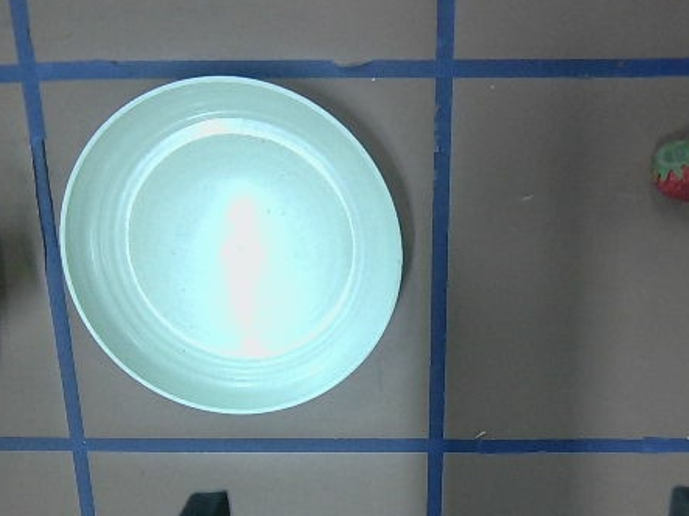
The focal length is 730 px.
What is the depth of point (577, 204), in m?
0.434
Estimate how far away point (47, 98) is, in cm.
41.8
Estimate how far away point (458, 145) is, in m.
0.424
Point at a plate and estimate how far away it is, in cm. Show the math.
Pixel: (230, 237)
Edge pixels: (62, 244), (400, 244)
Apparent size = 400 - 62 = 338 px
True size ≈ 19.5 cm
Depth = focal length · true size / apparent size = 730 · 19.5 / 338 = 42.1 cm
